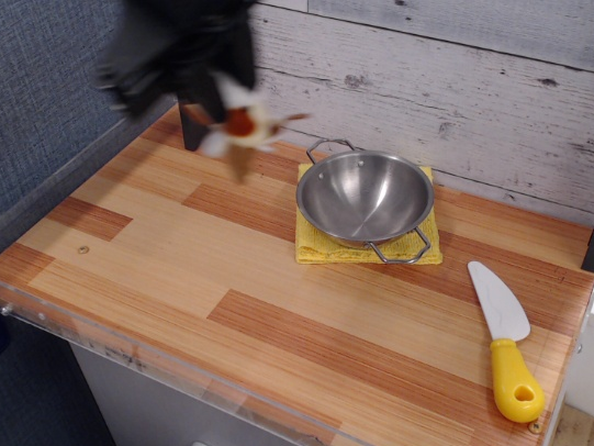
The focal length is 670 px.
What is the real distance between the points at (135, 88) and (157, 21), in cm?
3.1
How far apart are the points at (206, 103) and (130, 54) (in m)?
0.048
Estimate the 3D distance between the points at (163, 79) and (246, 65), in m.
0.046
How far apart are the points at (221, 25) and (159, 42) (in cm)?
3.5
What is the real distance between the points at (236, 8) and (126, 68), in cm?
5.9
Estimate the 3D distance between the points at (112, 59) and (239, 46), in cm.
6.1
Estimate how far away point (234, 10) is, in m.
0.301
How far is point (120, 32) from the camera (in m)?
0.287
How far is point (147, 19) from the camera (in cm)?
28.7
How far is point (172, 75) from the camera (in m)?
0.298
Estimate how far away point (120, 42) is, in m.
0.285
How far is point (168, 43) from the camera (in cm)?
28.2
